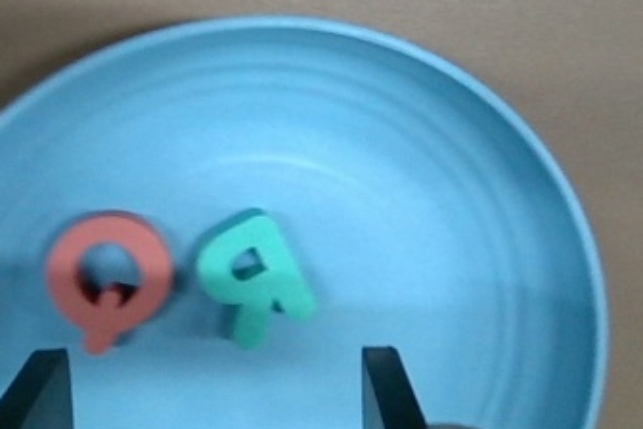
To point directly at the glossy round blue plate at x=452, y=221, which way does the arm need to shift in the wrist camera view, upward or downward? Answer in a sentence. Move the hand up.
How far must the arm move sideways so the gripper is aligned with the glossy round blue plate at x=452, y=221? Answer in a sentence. I'd say 66 millimeters right.
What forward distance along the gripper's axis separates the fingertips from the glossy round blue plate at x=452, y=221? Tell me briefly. Roughly 53 millimeters.
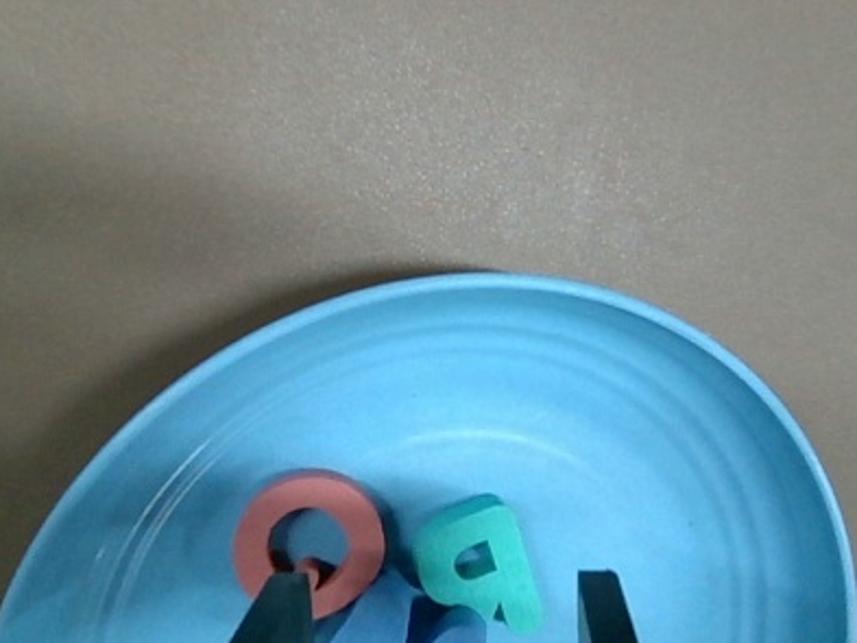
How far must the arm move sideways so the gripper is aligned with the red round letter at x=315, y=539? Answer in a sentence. I'd say 30 millimeters left.
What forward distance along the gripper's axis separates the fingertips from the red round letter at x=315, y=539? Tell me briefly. Roughly 24 millimeters.
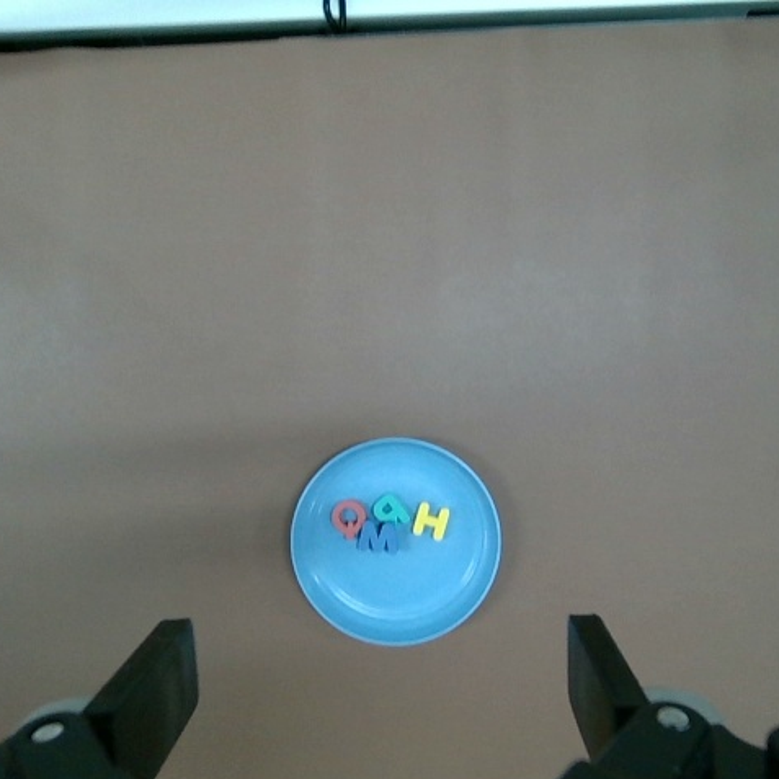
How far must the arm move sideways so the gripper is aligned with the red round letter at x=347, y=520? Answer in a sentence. I'd say 59 millimeters left.
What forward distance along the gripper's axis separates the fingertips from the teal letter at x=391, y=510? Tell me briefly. Roughly 431 millimeters.
